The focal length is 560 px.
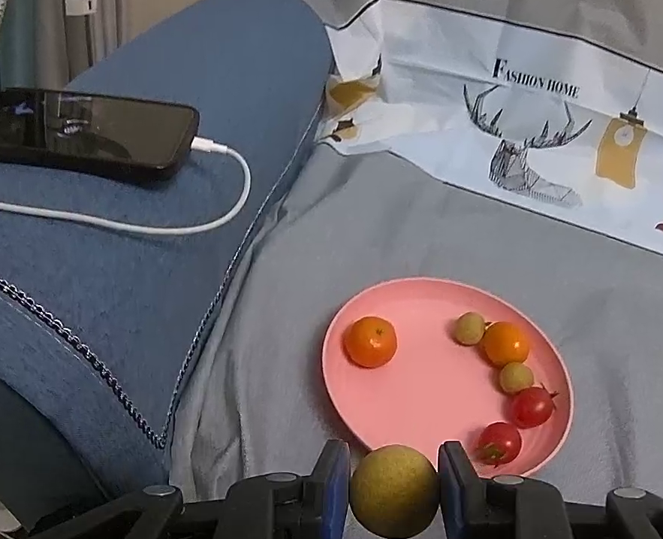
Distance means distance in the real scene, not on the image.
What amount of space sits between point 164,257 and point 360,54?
1.463 ft

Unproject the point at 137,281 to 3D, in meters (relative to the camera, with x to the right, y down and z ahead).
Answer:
(-0.109, 0.005, 0.300)

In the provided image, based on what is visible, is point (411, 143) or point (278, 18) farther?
point (411, 143)

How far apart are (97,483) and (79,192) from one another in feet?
0.534

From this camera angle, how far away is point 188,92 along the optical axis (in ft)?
1.388

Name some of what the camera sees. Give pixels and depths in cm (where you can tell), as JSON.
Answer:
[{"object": "pink plate", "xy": [405, 395], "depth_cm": 41.4}, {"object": "yellow-green round fruit", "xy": [393, 491], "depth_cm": 11.8}, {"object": "phone", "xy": [74, 136], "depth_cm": 32.2}, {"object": "white cable", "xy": [174, 231]}, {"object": "grey cover", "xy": [637, 283], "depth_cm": 56.2}]

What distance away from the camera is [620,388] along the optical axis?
443 mm

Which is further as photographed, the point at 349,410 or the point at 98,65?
the point at 98,65

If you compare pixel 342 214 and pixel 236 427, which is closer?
pixel 236 427

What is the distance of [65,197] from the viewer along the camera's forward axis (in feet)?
0.976

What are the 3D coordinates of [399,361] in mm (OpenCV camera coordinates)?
(54, 73, 437)

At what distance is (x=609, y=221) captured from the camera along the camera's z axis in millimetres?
642

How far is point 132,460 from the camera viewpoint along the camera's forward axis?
0.282m

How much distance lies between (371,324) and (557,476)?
0.607 feet

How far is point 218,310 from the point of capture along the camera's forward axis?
0.430 metres

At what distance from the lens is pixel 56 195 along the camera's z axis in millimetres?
296

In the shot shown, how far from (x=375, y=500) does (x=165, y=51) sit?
45.6 cm

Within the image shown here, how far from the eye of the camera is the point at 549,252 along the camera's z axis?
0.582 metres
